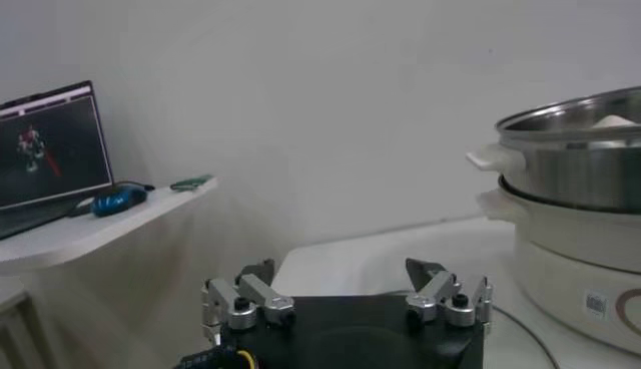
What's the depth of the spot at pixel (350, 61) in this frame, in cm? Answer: 66cm
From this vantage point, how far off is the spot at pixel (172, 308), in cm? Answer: 89cm
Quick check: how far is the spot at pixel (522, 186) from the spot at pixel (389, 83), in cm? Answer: 37cm
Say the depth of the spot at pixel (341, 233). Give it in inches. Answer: 30in
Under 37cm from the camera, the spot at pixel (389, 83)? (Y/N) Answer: N
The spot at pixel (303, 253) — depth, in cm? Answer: 72cm
